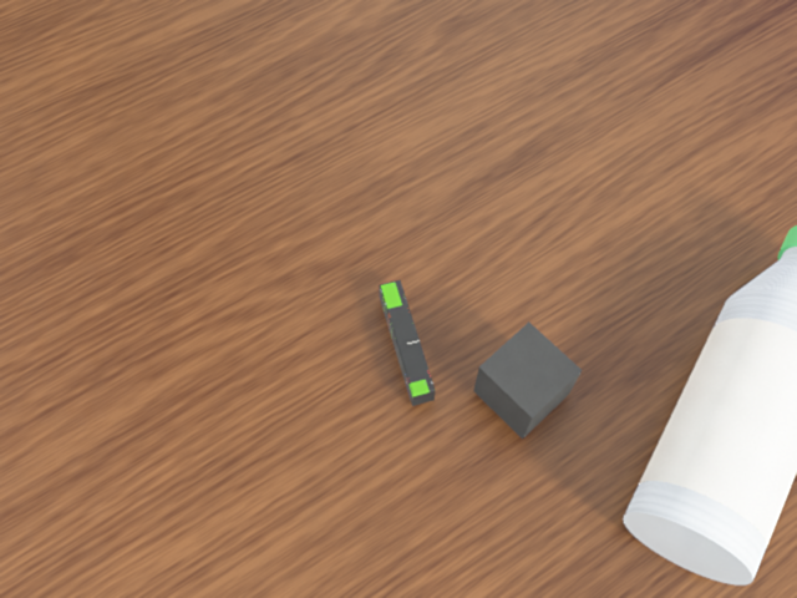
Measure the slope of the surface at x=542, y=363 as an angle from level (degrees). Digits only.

0

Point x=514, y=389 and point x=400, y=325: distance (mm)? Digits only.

66

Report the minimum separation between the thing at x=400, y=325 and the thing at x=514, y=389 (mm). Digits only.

20

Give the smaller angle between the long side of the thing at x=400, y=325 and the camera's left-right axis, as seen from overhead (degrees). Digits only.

74

